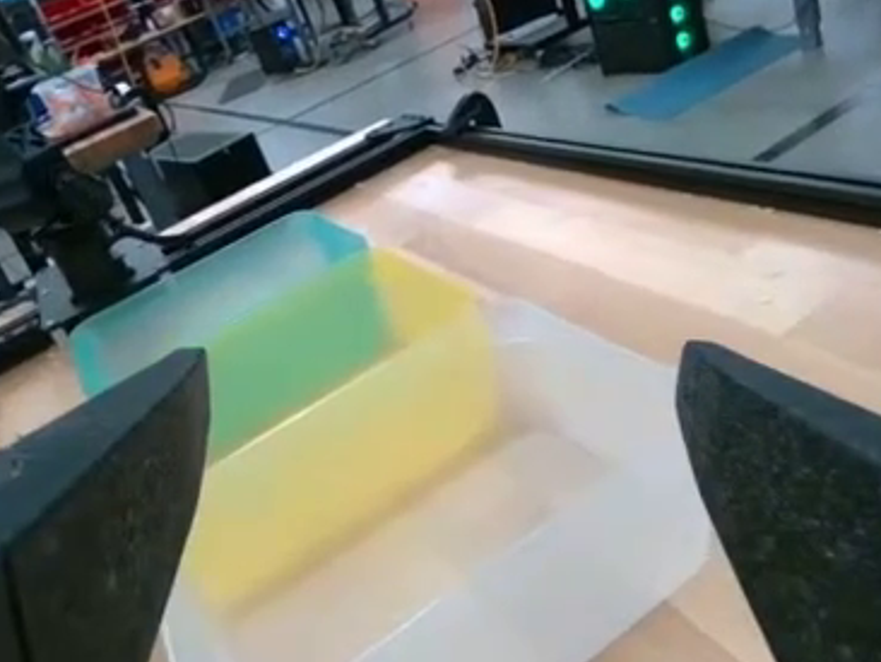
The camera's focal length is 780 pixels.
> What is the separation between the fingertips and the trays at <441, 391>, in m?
approx. 0.246 m
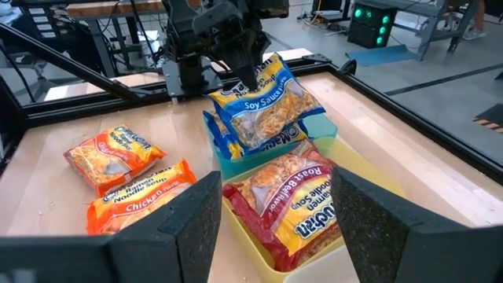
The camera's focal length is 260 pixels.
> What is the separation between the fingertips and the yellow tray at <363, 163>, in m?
approx. 0.266 m
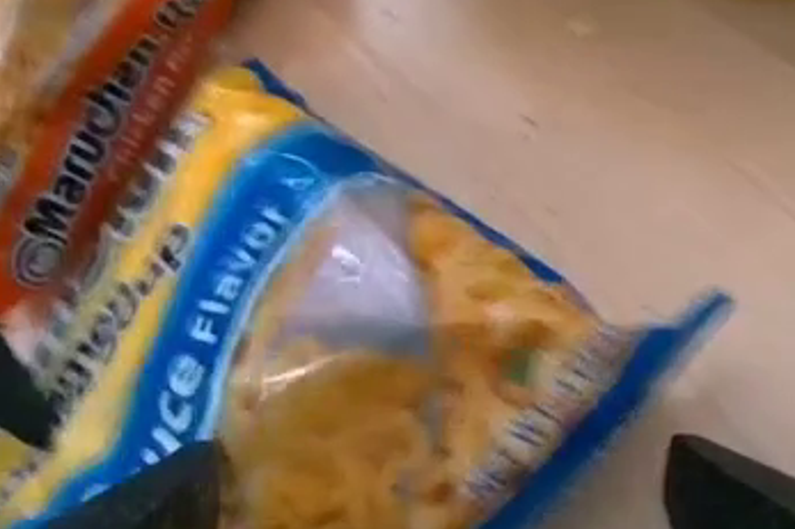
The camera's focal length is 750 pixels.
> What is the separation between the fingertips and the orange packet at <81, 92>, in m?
approx. 0.125 m
